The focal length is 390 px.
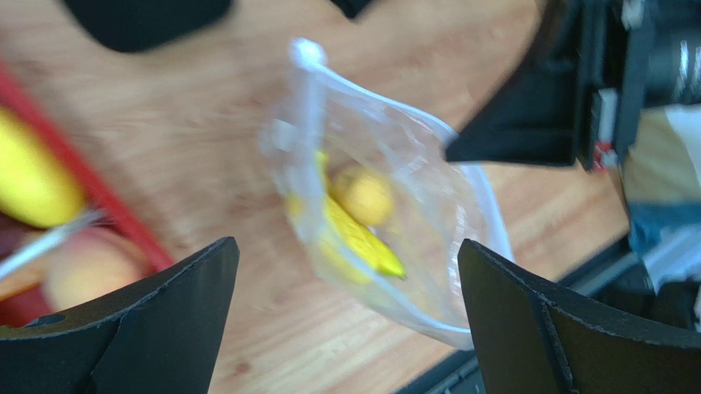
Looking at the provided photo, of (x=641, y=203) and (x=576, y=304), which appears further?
(x=641, y=203)

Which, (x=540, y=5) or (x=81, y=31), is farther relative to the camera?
(x=540, y=5)

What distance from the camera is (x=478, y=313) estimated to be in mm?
124

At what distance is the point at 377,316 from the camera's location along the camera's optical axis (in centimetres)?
46.2

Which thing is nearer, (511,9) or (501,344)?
(501,344)

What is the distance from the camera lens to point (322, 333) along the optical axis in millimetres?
436

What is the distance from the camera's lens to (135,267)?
0.321 metres

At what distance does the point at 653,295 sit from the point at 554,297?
1.923ft

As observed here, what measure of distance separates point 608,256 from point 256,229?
55.2cm

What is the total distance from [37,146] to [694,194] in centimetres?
77.6

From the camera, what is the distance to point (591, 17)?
18.8cm

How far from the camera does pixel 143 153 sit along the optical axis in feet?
1.278

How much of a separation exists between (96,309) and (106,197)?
0.267 meters

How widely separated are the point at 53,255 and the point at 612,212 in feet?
2.415

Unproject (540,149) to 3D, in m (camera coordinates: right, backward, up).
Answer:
(0.120, -0.247, 0.030)

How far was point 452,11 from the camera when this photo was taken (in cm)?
55.2

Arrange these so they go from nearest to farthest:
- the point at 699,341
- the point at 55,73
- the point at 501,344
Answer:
the point at 699,341
the point at 501,344
the point at 55,73

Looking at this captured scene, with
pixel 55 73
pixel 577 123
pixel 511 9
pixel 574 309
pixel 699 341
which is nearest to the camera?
pixel 699 341

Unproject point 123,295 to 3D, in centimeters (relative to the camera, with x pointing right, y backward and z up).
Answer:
(-5.2, -8.9, -2.3)

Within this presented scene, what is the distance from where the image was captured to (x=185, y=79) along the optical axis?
0.412m

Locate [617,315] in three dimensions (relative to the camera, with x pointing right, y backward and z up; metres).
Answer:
(0.056, -0.081, -0.025)

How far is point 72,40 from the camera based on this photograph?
377mm

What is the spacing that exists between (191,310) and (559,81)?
0.714 feet
